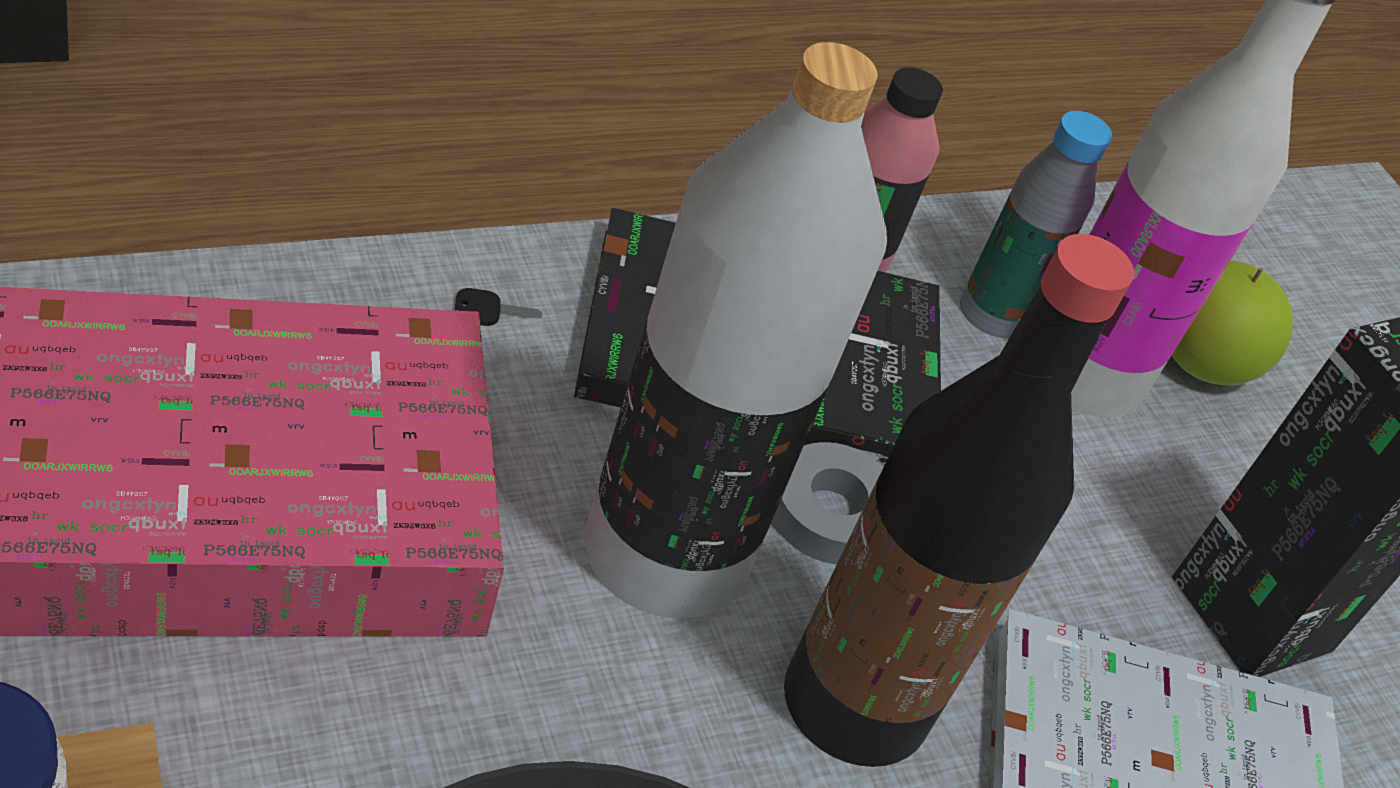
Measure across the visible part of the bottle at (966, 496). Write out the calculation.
True size: about 7.3 cm
Edge pixels: (888, 457), (1048, 537)
Size in pixels = sqrt((1048 - 888)^2 + (537 - 457)^2) = 179 px
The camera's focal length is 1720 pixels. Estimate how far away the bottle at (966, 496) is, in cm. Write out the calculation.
Depth = focal length * true size / size in pixels = 1720 * 7.3 / 179 = 70.1 cm
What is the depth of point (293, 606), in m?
0.784
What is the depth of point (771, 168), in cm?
68.3
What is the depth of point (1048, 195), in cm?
98.5
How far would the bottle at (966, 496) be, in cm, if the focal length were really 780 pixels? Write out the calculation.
Depth = focal length * true size / size in pixels = 780 * 7.3 / 179 = 31.8 cm
